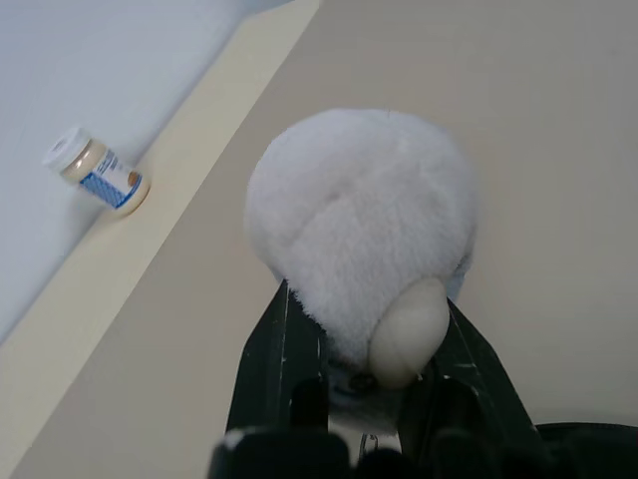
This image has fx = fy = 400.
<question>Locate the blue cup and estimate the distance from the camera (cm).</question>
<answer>not in the image</answer>
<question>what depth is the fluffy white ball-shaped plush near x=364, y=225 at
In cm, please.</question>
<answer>approximately 6.6cm</answer>
